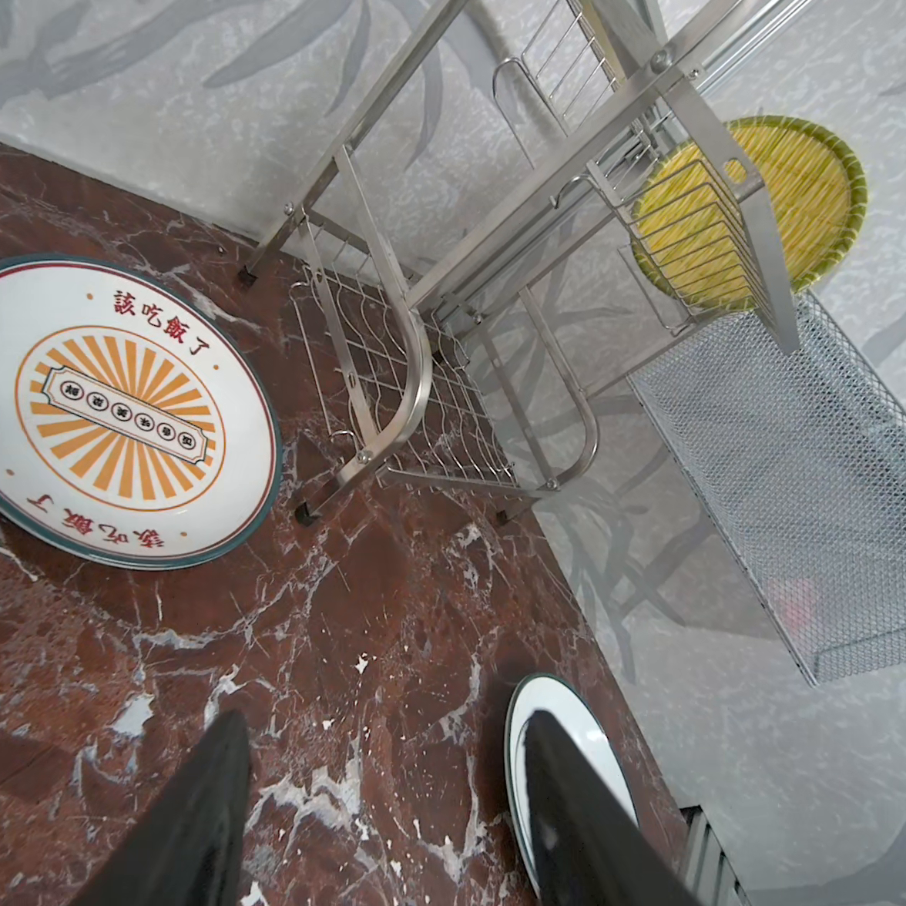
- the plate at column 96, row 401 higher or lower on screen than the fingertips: Higher
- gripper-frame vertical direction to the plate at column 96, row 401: Down
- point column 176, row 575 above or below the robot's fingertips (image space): Above
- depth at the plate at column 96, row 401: 31cm
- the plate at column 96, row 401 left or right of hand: Left
